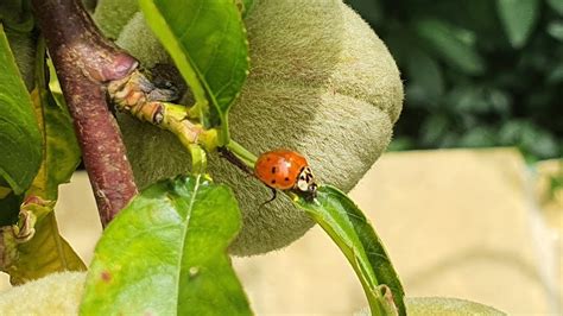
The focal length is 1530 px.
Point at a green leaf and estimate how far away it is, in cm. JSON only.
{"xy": [52, 138], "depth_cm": 15.8}
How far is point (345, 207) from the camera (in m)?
0.136
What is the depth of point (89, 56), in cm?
13.9
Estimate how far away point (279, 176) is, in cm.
13.3
